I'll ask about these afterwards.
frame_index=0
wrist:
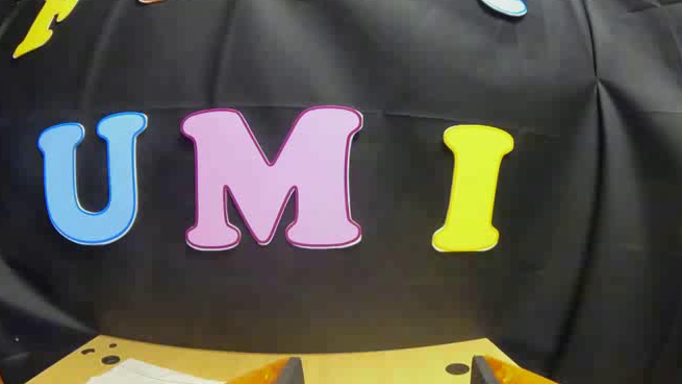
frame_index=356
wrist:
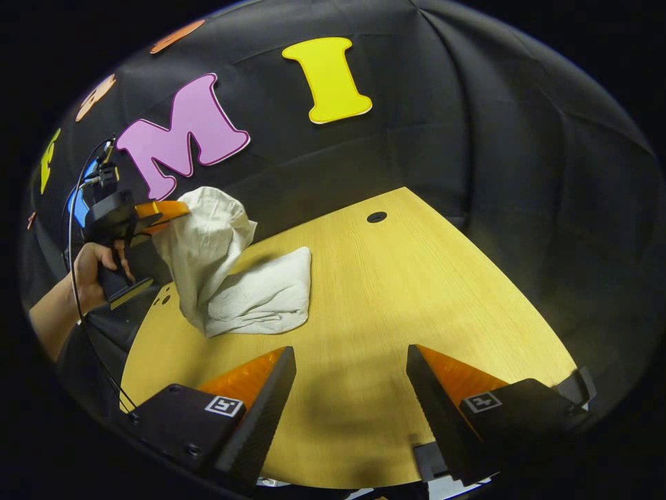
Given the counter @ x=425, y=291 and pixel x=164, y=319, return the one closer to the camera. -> the counter @ x=425, y=291
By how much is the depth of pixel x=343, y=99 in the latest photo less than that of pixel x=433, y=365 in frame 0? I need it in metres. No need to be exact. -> 0.22 metres
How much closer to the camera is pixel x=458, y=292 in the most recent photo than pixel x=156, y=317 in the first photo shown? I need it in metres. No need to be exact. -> 0.40 metres
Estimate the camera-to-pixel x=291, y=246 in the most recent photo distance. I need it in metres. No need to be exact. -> 0.64 metres
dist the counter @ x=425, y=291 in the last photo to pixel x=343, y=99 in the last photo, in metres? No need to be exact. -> 0.52 metres
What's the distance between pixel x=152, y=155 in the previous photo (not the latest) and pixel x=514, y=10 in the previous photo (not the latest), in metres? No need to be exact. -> 0.93 metres
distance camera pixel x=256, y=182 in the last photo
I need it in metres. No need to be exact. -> 0.57 metres
